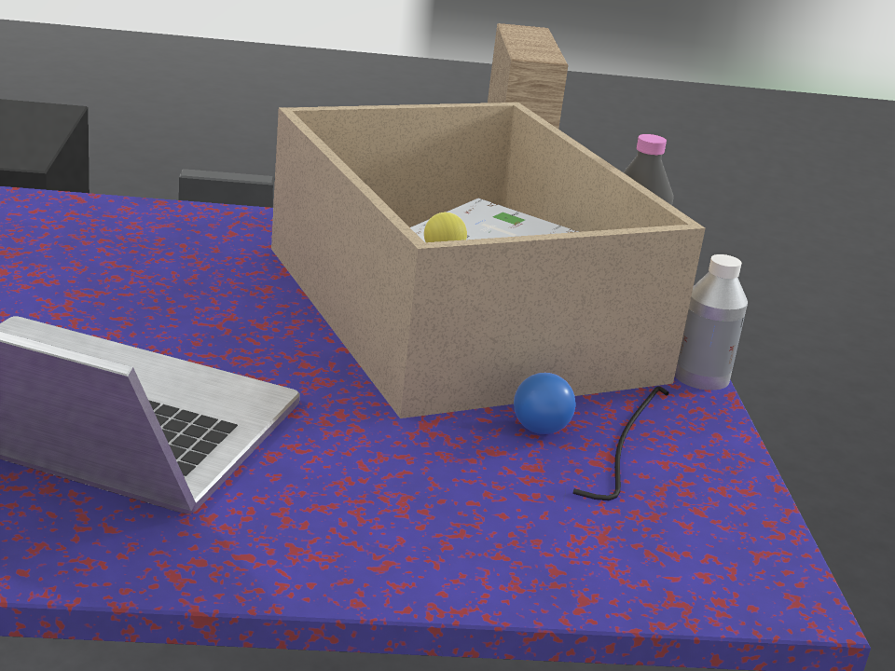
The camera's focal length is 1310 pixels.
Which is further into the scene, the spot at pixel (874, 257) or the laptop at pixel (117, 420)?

the spot at pixel (874, 257)

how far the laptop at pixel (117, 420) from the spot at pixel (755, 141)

~4.57 metres

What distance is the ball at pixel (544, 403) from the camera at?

~1.18 metres

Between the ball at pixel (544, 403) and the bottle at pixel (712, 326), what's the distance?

~0.22 metres

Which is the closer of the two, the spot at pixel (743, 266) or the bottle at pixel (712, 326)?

the bottle at pixel (712, 326)

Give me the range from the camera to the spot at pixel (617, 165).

~4.73 metres

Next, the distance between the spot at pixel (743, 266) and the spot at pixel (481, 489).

~3.02 metres

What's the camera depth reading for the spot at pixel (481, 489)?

~1.12 metres

